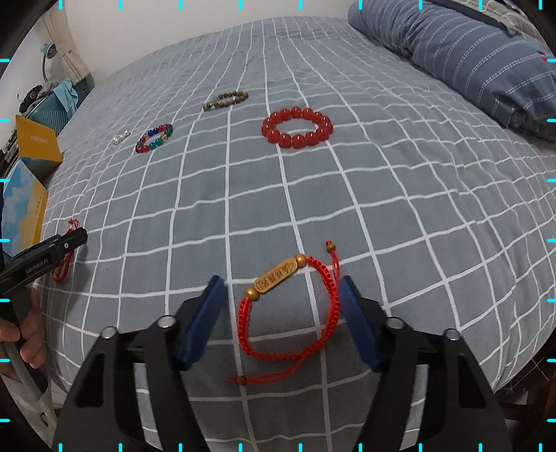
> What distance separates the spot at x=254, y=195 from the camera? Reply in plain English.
The spot at x=254, y=195 sits about 6.5 in away.
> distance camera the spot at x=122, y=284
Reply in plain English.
I'd estimate 5.2 in.
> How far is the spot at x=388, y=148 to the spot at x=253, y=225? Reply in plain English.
Just about 5.9 in.
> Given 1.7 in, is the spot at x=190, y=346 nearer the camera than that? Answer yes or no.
no
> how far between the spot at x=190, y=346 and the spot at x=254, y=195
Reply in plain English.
roughly 4.8 in
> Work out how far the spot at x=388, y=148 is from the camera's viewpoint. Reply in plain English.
About 7.2 in.
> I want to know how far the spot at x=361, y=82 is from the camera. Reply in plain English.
The camera is 10.9 in from the spot at x=361, y=82.
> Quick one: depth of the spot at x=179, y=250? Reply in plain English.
5.7 in or so.
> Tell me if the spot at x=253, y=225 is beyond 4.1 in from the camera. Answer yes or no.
yes
